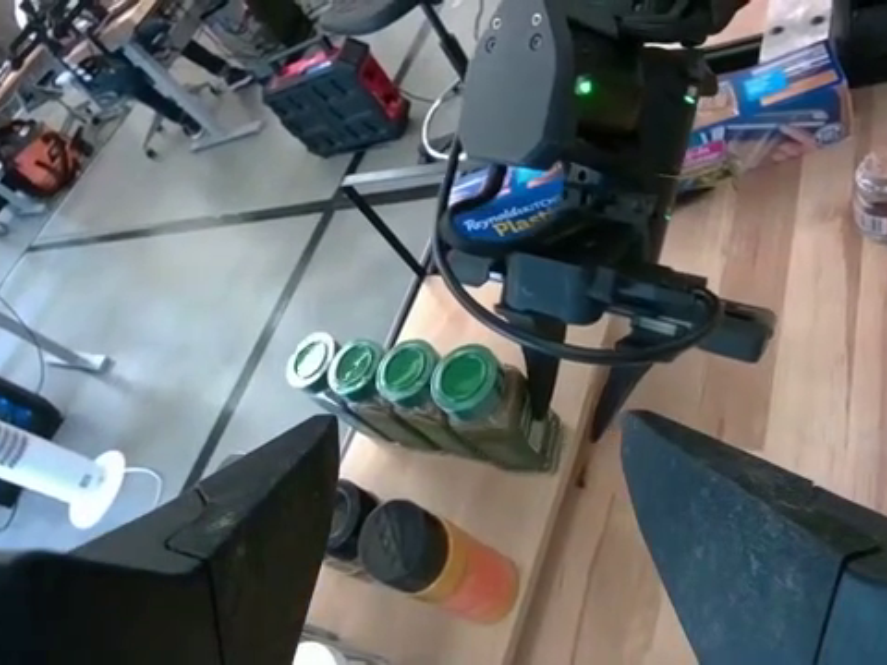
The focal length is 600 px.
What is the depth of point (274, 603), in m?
0.075
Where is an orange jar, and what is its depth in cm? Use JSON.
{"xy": [422, 555], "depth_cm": 30.2}
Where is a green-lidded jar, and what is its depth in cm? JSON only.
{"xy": [405, 372], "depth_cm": 37.7}
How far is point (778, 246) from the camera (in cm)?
45.1
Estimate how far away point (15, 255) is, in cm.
481.9
